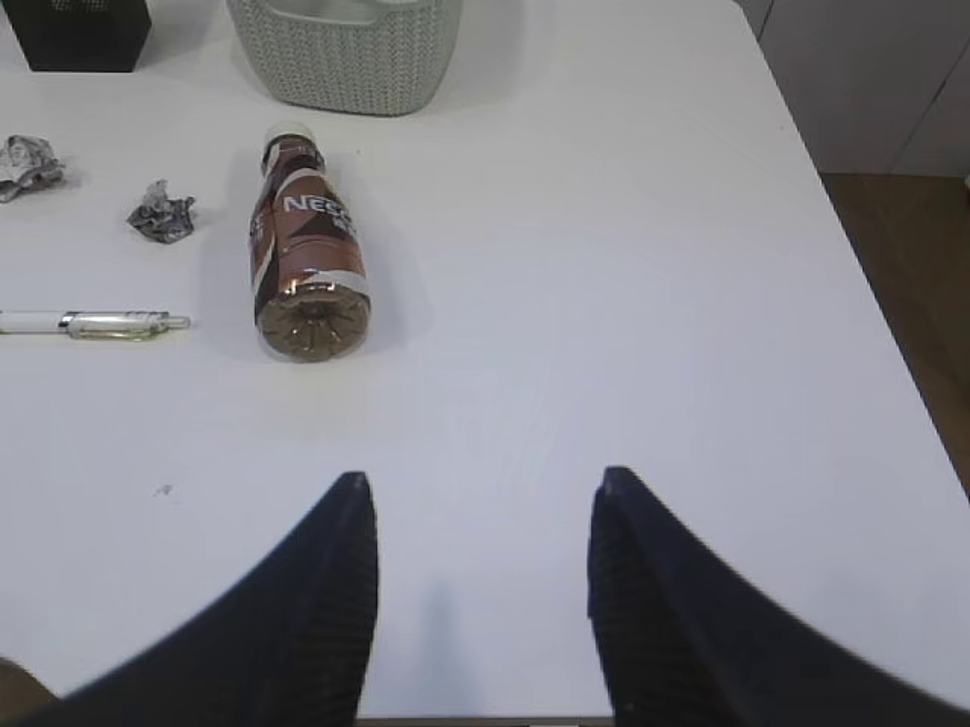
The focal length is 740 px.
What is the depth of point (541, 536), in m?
0.35
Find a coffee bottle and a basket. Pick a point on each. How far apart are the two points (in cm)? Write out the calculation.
Coffee bottle: pixel (308, 265), depth: about 36.3 cm
Basket: pixel (355, 56), depth: about 48.7 cm
Offset across the image: about 14.8 cm
Depth offset = 48.7 - 36.3 = 12.4 cm
Total distance = sqrt(offset across the image^2 + depth offset^2) = sqrt(14.8^2 + 12.4^2) = 19.3 cm
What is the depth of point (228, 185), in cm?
48.3
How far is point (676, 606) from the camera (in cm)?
7.9
